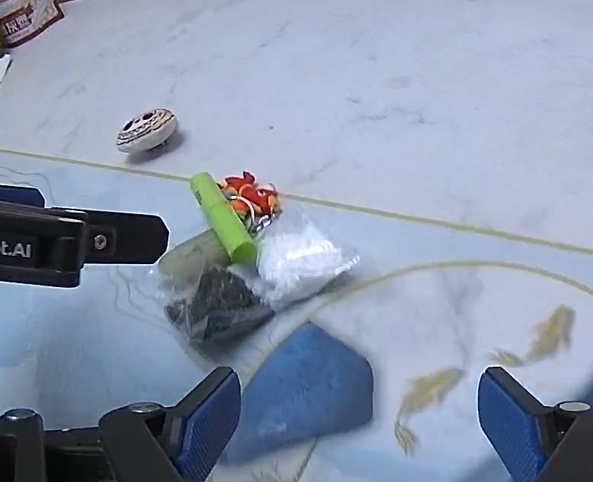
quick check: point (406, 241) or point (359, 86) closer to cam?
point (406, 241)

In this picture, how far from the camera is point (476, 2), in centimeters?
47.5

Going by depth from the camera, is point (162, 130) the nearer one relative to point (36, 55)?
Yes.

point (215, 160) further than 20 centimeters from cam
Yes.

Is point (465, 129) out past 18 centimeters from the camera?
Yes.

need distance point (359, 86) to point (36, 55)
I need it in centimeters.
49.1

